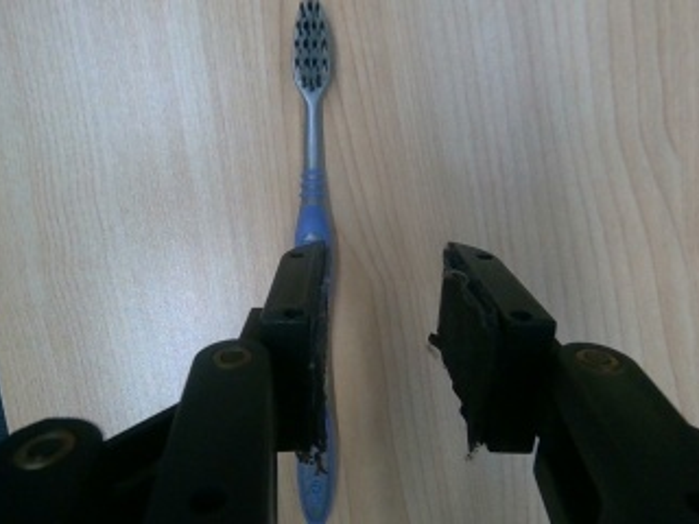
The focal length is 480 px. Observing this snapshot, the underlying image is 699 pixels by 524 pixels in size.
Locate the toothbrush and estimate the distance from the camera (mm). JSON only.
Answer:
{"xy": [313, 164], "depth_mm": 163}

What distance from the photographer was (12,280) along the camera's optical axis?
0.162 m

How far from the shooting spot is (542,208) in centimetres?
17.6

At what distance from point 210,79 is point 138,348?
98 millimetres

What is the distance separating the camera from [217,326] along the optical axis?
0.169 meters

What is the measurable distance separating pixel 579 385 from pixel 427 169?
0.116 metres

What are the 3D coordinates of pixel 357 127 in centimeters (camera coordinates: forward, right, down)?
(16.8, 0.3, -4.8)

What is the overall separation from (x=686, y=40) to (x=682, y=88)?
1.7 centimetres

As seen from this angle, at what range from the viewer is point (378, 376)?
17.6 cm

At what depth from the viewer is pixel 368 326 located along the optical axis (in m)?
0.174

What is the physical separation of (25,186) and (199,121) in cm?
6.4

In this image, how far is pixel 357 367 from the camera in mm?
175

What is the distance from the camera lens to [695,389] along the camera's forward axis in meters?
0.187

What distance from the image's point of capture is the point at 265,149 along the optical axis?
0.166 meters

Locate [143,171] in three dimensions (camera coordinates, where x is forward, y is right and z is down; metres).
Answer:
(0.163, -0.072, -0.032)
